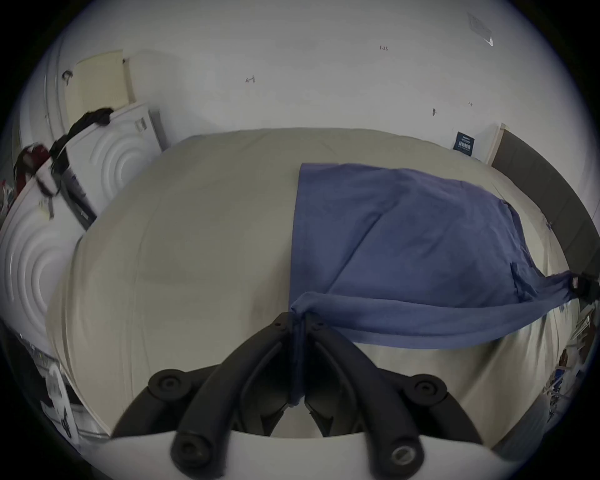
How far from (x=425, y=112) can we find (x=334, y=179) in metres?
0.89

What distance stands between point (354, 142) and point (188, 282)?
0.63 m

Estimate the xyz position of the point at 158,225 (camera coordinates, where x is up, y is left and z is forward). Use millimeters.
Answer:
(32, 290, 286)

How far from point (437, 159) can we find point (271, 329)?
0.77 metres

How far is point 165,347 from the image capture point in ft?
0.49

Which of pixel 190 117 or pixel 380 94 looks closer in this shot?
pixel 380 94

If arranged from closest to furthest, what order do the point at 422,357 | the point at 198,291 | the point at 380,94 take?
the point at 422,357 → the point at 198,291 → the point at 380,94

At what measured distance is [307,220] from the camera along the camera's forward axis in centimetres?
27.2

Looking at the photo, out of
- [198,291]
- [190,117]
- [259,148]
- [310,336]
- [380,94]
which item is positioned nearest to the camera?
[310,336]

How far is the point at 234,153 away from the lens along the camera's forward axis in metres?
0.49

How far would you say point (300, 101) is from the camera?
2.279 feet

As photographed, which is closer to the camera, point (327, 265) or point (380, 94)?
point (327, 265)

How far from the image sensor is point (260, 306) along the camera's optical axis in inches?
7.51

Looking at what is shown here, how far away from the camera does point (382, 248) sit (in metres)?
0.22

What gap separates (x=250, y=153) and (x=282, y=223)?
340mm

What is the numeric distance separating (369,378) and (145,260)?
34.8cm

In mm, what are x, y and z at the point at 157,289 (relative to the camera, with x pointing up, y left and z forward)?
(-72, 209, 199)

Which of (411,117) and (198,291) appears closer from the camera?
(198,291)

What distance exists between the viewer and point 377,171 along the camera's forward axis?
1.071ft

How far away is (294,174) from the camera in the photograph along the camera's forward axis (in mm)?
379

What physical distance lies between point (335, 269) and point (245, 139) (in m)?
0.63

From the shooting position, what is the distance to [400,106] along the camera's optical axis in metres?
0.64

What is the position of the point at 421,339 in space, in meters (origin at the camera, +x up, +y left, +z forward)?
(-0.097, -0.119, 0.129)
